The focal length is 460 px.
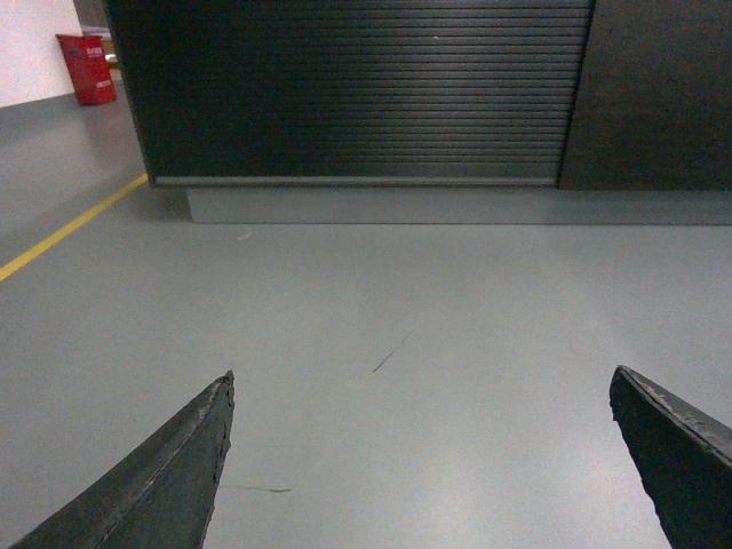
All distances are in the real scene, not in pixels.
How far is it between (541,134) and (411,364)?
2.802ft

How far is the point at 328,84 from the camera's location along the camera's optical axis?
1355mm

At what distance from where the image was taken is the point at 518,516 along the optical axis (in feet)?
2.290

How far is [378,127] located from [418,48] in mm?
249

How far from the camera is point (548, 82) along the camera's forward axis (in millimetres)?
1319

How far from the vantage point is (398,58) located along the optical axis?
1.327 meters

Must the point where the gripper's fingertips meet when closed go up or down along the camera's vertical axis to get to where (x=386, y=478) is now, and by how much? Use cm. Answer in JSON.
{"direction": "down", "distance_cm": 30.5}

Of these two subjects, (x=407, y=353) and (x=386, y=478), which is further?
(x=407, y=353)

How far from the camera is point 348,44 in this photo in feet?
4.252

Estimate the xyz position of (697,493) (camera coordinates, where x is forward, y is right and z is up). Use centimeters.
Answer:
(7.4, 5.2, -3.4)

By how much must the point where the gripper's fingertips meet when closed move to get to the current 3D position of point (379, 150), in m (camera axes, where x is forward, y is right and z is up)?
(1.368, 0.001, 0.447)

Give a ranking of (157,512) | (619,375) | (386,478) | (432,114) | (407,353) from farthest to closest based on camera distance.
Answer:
(432,114), (407,353), (386,478), (619,375), (157,512)

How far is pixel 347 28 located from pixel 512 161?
639 mm

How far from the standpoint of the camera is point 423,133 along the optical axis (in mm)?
1435

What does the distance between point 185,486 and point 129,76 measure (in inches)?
63.83

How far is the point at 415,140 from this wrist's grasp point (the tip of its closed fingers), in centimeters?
143.2

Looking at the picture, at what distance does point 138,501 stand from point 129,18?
1.608 m

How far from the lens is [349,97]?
1371 millimetres

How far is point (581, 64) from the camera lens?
1.268 meters

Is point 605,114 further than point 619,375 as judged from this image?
Yes

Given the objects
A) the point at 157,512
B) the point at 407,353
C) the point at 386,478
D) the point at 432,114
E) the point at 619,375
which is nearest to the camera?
the point at 157,512

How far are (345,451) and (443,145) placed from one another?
1.007 meters

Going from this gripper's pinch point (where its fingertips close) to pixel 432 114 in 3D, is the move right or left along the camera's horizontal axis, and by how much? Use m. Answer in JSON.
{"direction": "right", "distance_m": 0.165}

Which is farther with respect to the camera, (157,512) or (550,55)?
(550,55)

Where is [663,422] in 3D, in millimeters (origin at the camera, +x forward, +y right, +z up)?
(81, 51, -25)

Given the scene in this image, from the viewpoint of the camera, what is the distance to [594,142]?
1386mm

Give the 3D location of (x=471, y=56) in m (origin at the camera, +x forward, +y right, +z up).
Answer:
(1.314, 0.275, 0.651)
